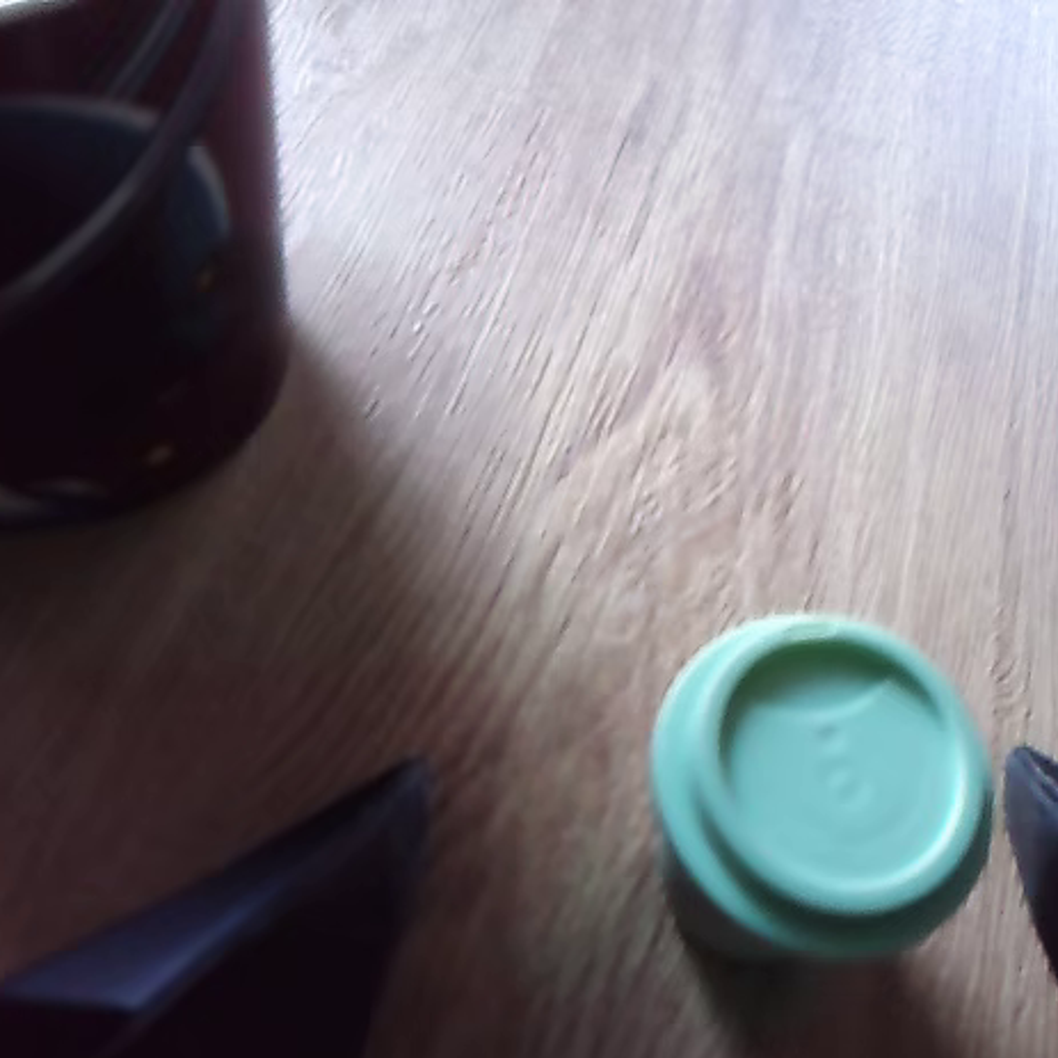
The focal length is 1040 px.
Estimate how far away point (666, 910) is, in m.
0.14
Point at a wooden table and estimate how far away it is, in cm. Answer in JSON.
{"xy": [686, 300], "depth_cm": 19.6}
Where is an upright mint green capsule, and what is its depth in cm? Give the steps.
Pixel: (823, 784)
Endpoints: (821, 615), (821, 960)
Size in pixels = 960 - 615 = 345 px
Physical size ≈ 3.5 cm
Distance from the camera = focal length * physical size / size in pixels = 1040 * 3.5 / 345 = 10.6 cm
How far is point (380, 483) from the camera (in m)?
0.16
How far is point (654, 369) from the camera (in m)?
0.19
